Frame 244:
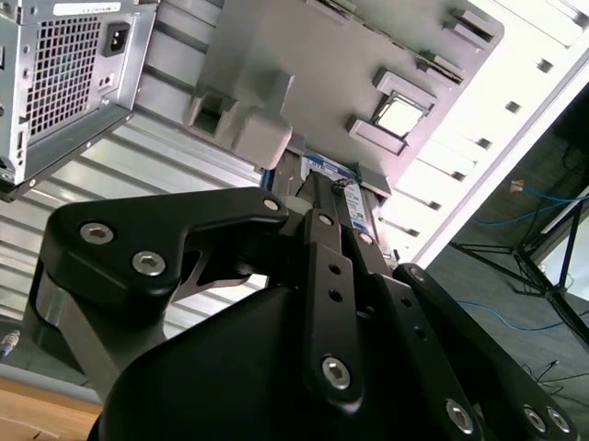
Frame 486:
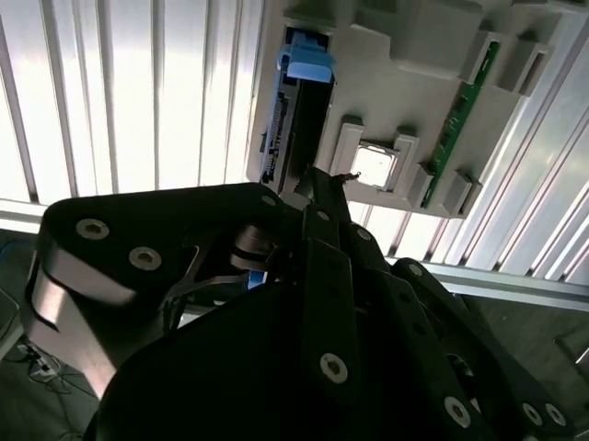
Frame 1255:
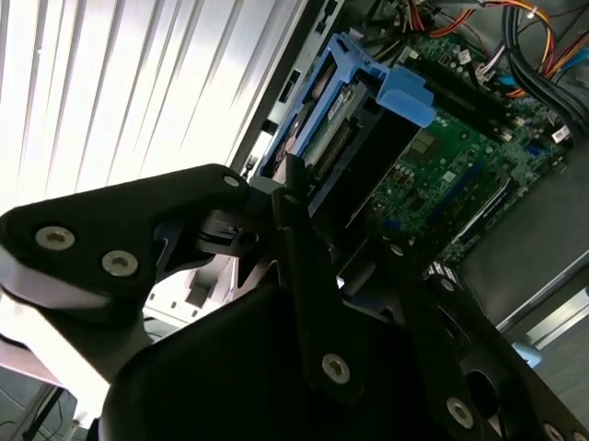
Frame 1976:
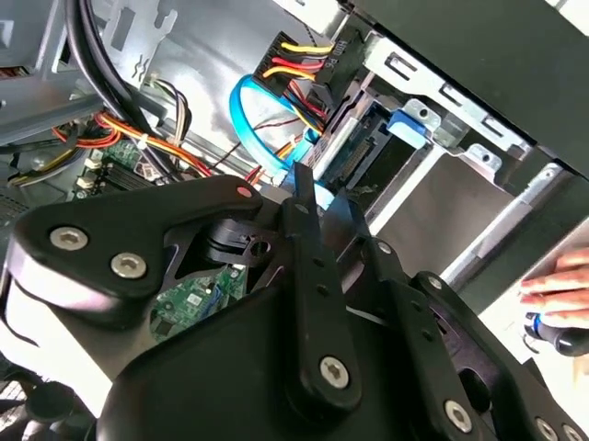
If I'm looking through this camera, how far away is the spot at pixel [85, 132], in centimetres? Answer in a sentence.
Along the camera's viewing axis, the spot at pixel [85, 132] is 28.6 centimeters out.

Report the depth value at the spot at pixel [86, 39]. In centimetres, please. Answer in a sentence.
From the lens, the spot at pixel [86, 39] is about 17.3 centimeters away.

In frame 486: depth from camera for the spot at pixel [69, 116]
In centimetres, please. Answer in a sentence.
The estimated depth of the spot at pixel [69, 116] from the camera is 30.5 centimeters.

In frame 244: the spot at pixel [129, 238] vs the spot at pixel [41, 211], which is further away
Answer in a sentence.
Between the spot at pixel [129, 238] and the spot at pixel [41, 211], the more distant from the lens is the spot at pixel [41, 211].

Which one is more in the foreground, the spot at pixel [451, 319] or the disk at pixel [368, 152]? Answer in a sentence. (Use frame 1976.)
Measured from the camera, the closer of the spot at pixel [451, 319] and the disk at pixel [368, 152] is the spot at pixel [451, 319].

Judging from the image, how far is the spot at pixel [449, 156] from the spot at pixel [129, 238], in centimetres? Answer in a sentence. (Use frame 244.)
From the spot at pixel [449, 156] to the spot at pixel [129, 238] it is 35.0 centimeters.

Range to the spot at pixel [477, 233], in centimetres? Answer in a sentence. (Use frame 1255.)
The spot at pixel [477, 233] sits 50.8 centimeters from the camera.

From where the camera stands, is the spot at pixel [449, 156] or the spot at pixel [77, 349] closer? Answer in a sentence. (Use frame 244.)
Between the spot at pixel [449, 156] and the spot at pixel [77, 349], the one that comes first in depth is the spot at pixel [77, 349].

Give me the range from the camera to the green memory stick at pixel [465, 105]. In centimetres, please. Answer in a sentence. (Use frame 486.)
The green memory stick at pixel [465, 105] sits 27.4 centimeters from the camera.

